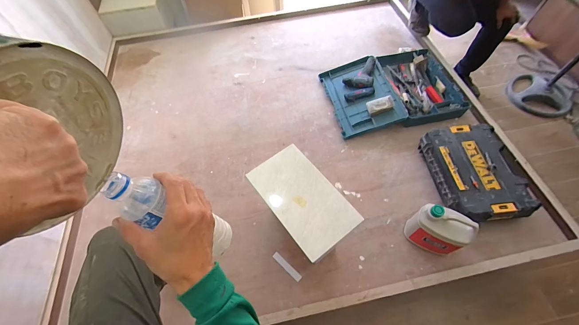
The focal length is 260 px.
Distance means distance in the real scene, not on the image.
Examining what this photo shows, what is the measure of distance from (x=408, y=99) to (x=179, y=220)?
130.2cm

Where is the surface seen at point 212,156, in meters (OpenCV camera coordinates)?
(-0.379, -0.032, 1.266)

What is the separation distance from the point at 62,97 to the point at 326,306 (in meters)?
0.895

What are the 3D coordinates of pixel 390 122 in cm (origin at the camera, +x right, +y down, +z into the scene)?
(49.2, -19.3, 124.7)

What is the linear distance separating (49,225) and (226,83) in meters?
1.391

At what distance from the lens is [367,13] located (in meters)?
1.834

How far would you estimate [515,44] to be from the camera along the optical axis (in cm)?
207.3

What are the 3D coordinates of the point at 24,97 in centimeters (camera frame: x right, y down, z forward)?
(-20.3, -5.0, 19.7)

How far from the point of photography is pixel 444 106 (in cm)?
130.8

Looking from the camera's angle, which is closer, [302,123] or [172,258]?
[172,258]

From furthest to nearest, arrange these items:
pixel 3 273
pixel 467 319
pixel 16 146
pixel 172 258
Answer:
pixel 467 319 > pixel 3 273 > pixel 172 258 > pixel 16 146

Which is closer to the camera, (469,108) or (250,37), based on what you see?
(469,108)

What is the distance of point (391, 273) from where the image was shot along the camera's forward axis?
95.9 cm

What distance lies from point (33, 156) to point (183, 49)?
5.955ft

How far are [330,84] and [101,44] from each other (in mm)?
1447

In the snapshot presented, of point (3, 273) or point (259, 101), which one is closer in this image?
point (3, 273)

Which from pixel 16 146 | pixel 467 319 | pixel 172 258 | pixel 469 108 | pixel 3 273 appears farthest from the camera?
pixel 469 108

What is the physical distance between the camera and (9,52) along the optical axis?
179 millimetres

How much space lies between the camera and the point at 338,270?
3.165ft

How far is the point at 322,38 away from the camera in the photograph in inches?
67.29

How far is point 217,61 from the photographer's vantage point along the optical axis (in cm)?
162.6

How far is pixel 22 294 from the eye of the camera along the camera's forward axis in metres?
0.854

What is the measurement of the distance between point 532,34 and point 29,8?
3.131 m
